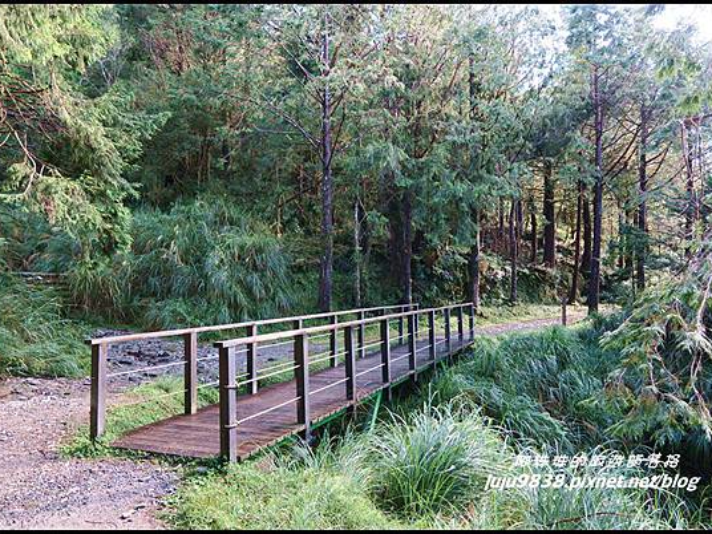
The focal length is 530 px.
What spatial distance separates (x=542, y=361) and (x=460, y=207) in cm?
520

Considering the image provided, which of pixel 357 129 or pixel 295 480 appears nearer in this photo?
pixel 295 480

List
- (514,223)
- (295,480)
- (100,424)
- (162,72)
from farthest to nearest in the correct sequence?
(514,223) > (162,72) > (100,424) > (295,480)

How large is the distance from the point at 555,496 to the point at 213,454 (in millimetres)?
2347

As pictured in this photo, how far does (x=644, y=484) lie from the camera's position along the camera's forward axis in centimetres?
423

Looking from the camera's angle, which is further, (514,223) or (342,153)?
(514,223)

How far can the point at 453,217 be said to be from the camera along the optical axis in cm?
1311

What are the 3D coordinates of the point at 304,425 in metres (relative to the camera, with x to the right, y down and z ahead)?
(-0.44, 1.36, 4.59)

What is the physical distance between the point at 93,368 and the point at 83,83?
9162 mm

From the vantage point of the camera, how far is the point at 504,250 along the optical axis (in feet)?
68.4

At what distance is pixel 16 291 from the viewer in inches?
326

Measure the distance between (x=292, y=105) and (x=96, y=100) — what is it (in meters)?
5.19

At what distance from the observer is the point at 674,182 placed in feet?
44.7

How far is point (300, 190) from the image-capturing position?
13.4 meters

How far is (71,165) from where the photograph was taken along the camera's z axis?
616 cm

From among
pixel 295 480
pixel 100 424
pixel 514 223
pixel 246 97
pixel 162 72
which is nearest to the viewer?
pixel 295 480

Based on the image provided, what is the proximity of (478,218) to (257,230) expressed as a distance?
19.9ft

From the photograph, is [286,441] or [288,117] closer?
[286,441]

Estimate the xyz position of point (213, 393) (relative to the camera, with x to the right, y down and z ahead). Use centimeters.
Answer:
(-174, 155, 654)

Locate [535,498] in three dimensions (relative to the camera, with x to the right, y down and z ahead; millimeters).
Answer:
(1144, 1473, 3376)

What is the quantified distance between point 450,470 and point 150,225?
9.06 meters

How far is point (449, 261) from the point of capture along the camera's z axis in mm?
15568

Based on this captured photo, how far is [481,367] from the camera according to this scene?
8.21 metres
